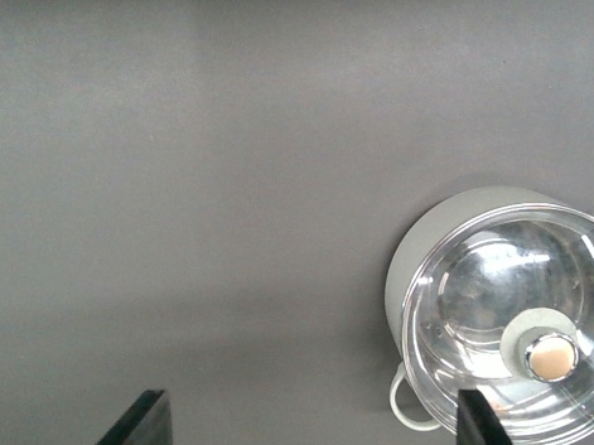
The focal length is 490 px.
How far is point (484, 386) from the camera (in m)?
0.530
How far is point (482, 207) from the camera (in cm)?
46.3
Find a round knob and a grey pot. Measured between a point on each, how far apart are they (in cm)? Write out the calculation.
Round knob: at (547, 358), depth ≈ 40.2 cm
Grey pot: at (516, 328), depth ≈ 42.6 cm
Gap across the image ≈ 2.7 cm
Depth gap = 42.6 - 40.2 = 2.4 cm
Total distance = sqrt(gap across the image^2 + depth gap^2) = sqrt(2.7^2 + 2.4^2) = 3.6 cm
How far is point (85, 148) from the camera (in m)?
0.555
